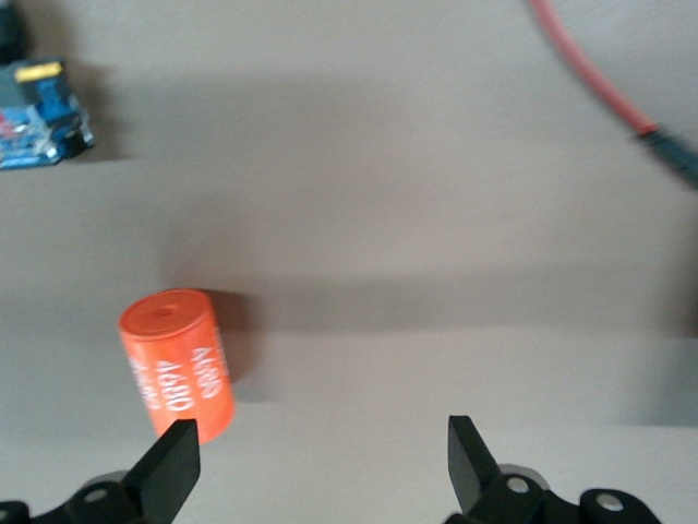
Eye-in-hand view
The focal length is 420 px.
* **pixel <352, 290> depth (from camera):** 9.3 inches.
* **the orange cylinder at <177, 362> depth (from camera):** 8.5 inches.
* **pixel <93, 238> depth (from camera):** 9.1 inches.
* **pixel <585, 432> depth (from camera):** 10.9 inches.
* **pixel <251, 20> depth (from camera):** 6.9 inches.
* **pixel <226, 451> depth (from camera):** 12.1 inches.
